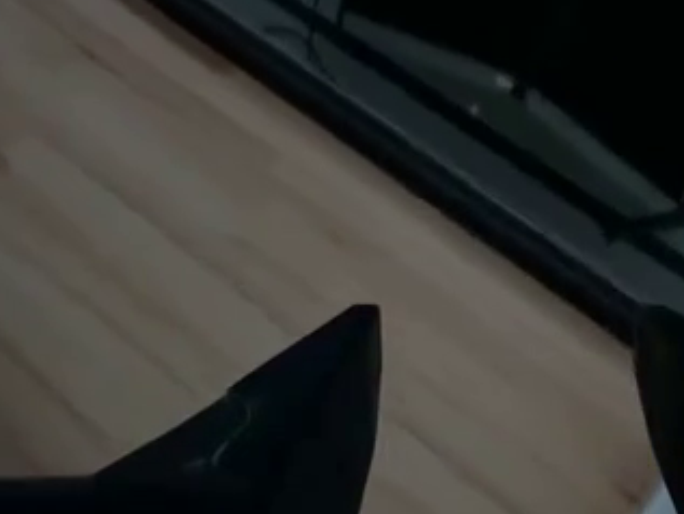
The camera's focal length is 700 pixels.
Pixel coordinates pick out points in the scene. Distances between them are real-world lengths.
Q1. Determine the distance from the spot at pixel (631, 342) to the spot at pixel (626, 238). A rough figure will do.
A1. 1338 mm

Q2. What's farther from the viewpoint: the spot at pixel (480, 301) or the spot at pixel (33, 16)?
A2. The spot at pixel (33, 16)

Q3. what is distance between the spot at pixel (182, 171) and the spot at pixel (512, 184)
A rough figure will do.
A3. 1358 mm

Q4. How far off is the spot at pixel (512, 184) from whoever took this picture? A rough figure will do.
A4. 1680 mm

